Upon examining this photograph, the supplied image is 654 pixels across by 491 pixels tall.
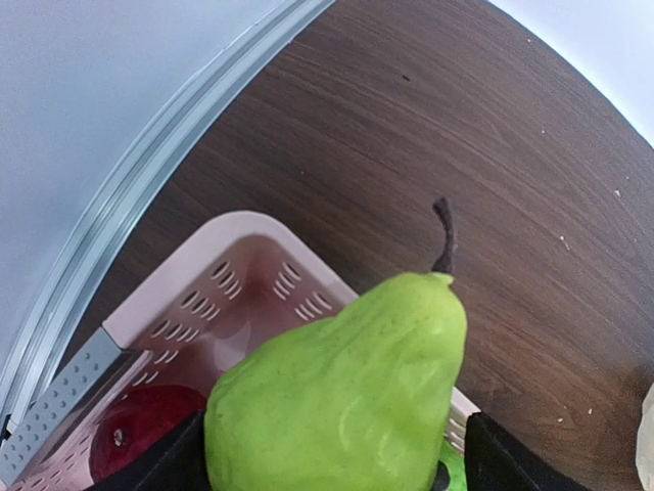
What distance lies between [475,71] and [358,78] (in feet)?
0.418

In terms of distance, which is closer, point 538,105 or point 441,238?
point 441,238

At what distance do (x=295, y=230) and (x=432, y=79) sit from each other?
0.181 meters

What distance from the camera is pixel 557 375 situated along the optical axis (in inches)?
8.52

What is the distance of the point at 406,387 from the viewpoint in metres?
0.070

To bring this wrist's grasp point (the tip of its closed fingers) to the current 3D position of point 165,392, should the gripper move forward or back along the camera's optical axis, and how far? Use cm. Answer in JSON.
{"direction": "forward", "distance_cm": 2.9}

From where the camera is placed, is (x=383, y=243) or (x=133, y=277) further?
(x=383, y=243)

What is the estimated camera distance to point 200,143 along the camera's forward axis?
0.201 meters

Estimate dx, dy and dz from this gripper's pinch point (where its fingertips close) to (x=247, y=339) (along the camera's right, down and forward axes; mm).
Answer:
(-48, -9, 82)

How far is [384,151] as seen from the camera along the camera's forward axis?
227 millimetres

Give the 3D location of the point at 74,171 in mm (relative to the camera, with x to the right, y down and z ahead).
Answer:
(-169, -55, 174)

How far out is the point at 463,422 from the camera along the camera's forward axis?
11.2 centimetres

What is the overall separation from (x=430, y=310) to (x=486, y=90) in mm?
284

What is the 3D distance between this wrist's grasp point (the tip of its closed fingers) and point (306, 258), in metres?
0.056

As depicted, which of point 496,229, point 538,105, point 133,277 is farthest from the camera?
point 538,105

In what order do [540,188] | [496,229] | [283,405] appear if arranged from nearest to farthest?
[283,405]
[496,229]
[540,188]

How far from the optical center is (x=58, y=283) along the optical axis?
17.7cm

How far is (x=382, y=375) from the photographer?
0.231ft

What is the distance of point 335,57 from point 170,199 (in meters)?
0.166

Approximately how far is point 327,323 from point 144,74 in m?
0.219

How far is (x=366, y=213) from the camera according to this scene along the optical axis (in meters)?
0.212

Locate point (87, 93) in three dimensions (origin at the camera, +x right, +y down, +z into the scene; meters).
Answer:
(-0.145, -0.095, 0.150)

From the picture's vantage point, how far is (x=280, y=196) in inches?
7.97

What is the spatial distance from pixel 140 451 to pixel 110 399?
0.088 feet

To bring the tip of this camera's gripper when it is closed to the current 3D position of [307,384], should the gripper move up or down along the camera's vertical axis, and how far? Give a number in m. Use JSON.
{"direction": "up", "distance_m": 0.025}

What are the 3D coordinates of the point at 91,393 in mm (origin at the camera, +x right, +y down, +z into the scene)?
(-80, 45, 87)

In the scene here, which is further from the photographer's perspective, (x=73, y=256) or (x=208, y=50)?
(x=208, y=50)
